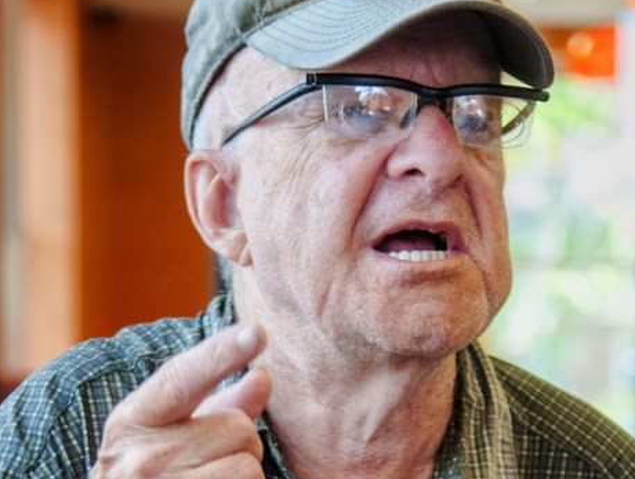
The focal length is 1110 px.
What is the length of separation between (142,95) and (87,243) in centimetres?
135

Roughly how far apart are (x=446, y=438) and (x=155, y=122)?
7808mm

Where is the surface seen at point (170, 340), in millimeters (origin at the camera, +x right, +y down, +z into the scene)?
(-167, 115, 1270)

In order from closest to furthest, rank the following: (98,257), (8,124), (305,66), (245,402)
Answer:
(245,402), (305,66), (8,124), (98,257)

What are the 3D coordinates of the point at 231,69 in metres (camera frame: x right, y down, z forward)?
(-0.09, -0.18, 1.20)

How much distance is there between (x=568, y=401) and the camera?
129 centimetres

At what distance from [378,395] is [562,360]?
5.90m

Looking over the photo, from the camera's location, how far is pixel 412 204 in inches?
42.2

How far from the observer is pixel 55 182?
6.81m

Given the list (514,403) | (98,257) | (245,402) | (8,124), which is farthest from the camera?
(98,257)

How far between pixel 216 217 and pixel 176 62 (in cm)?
713

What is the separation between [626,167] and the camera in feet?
21.6

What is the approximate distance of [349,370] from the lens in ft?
3.69

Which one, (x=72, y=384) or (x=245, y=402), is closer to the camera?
(x=245, y=402)

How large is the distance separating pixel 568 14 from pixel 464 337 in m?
6.74

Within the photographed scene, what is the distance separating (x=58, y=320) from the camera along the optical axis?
663cm

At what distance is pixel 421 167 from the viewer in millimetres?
1069

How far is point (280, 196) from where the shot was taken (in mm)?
1136

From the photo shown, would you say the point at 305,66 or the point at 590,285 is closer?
the point at 305,66

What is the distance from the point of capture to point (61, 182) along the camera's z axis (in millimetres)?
6877

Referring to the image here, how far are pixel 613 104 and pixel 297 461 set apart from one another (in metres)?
5.89

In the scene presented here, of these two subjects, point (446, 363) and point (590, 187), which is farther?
point (590, 187)

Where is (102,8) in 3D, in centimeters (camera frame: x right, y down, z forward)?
(-153, -164, 806)
